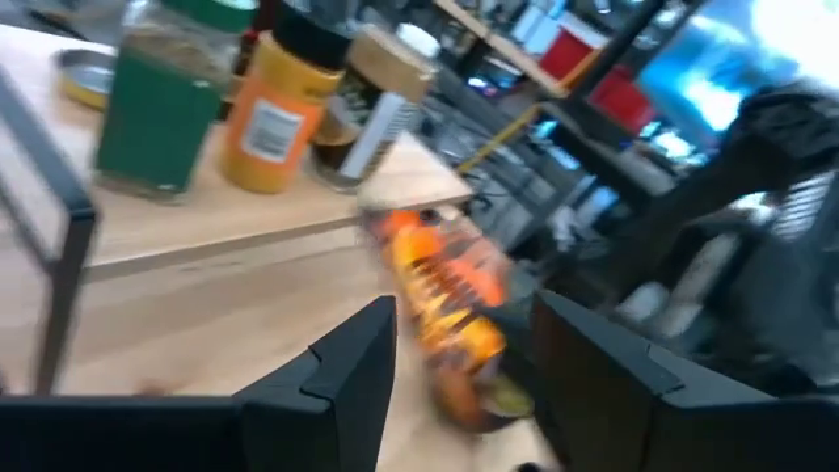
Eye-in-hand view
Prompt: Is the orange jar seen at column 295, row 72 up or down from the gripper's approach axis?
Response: Move the gripper up.

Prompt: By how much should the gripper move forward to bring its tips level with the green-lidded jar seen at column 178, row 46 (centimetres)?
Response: 9.3 centimetres in the pointing direction.

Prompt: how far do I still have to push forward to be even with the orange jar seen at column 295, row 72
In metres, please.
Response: Around 0.147 metres forward.

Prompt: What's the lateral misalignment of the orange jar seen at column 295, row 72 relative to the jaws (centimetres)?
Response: Something like 7.9 centimetres to the left.

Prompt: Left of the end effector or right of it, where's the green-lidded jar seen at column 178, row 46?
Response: Confirmed: left.

